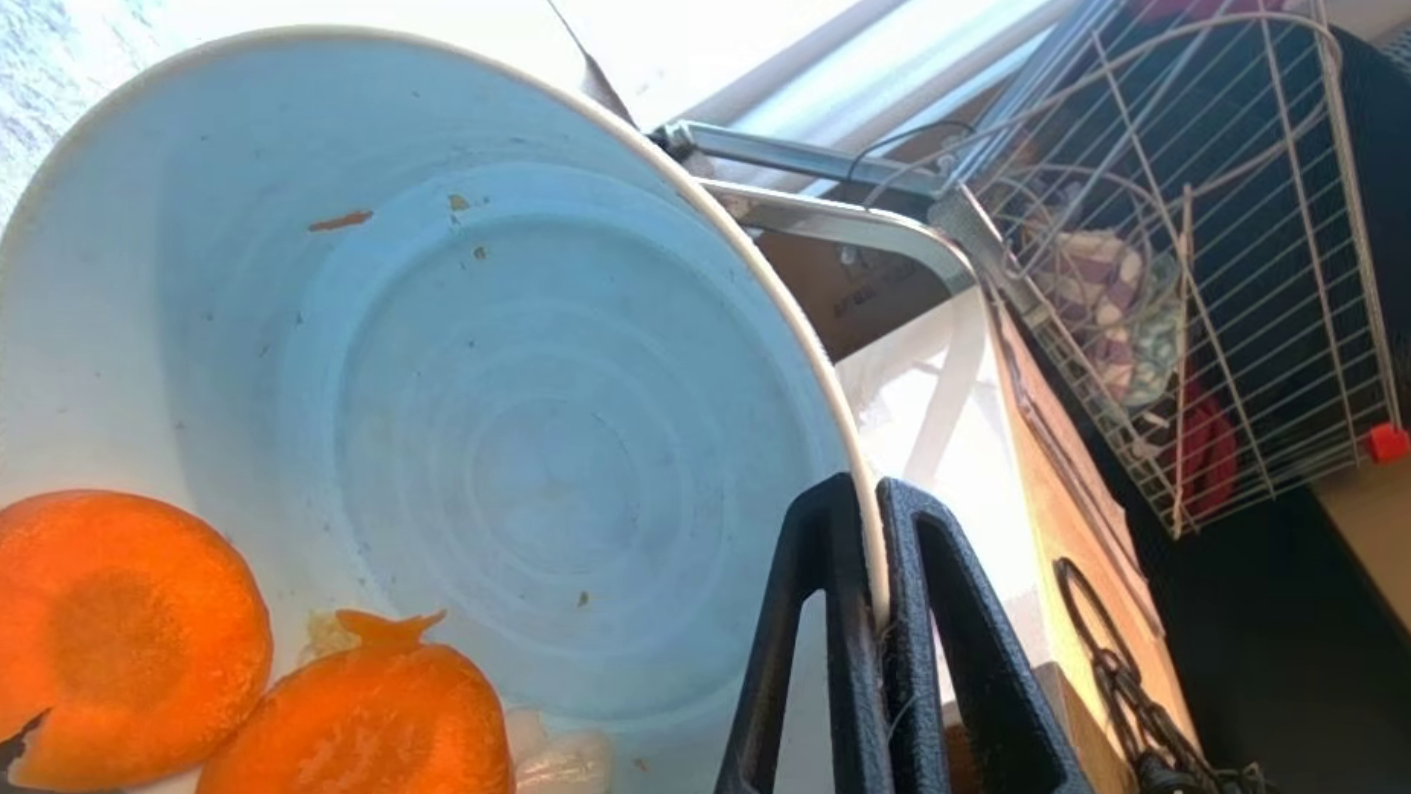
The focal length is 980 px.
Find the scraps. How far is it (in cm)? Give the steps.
Position in the image: (224, 706)
Edge pixels: (94, 491), (94, 791)
Apparent size = 791 - 491 = 300 px
Physical size ~ 4.2 cm
Depth = focal length * physical size / apparent size = 980 * 4.2 / 300 = 13.7 cm
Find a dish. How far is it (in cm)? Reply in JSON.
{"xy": [480, 448], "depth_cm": 16.3}
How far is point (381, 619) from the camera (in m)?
0.167
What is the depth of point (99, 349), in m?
0.134
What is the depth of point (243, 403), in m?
0.153
